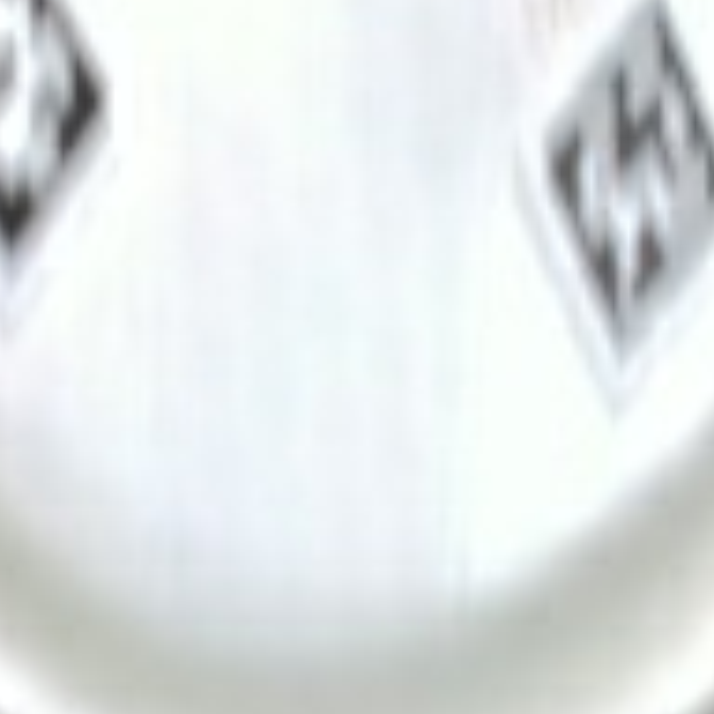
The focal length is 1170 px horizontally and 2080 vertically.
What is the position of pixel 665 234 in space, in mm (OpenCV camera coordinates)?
(45, -10, 172)

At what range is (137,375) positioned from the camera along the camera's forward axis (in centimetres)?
17.0

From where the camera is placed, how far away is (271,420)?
17.4 centimetres

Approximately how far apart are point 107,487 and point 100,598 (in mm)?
11

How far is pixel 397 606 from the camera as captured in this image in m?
0.182

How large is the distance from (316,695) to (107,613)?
0.109 ft

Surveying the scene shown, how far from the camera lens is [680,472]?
0.594ft

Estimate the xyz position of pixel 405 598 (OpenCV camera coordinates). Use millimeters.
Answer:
(7, 21, 182)

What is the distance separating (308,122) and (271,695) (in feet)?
0.172

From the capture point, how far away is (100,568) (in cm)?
17.6

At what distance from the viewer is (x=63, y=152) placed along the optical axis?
162 millimetres

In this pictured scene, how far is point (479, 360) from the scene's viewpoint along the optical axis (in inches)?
6.87

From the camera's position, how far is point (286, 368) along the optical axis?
0.172 meters

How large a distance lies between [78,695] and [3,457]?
25mm

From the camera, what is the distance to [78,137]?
6.36 inches

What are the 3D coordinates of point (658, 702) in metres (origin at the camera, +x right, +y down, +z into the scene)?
(0.048, 0.031, 0.189)

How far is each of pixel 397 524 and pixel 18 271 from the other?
0.060 metres

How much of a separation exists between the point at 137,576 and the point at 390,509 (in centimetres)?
3.9
